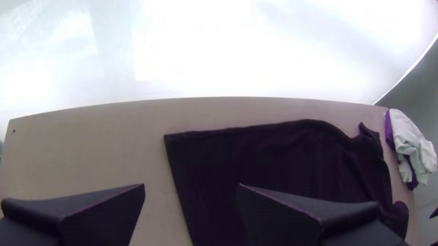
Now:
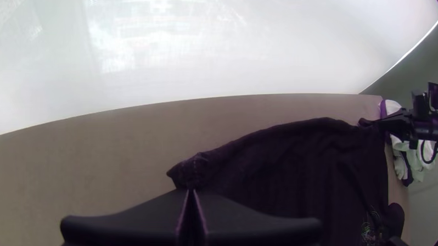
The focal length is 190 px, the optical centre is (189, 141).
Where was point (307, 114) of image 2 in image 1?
[317, 115]
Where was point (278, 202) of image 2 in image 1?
[294, 178]
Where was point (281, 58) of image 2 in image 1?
[296, 72]
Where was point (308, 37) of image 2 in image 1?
[318, 54]
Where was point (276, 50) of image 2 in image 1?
[292, 65]
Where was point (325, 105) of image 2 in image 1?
[332, 109]
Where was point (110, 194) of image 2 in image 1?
[165, 159]
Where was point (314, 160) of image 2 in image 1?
[322, 150]
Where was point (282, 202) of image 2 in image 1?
[298, 179]
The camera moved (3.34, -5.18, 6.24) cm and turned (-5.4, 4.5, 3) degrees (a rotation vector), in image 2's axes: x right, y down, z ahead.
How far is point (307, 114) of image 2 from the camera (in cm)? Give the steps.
Same point in image 1: (317, 115)
Lens distortion: too large to triangulate
Estimated depth ~ 27.2 cm
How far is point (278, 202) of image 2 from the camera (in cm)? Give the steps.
Same point in image 1: (294, 178)
Lens distortion: too large to triangulate
Estimated depth ~ 20.9 cm
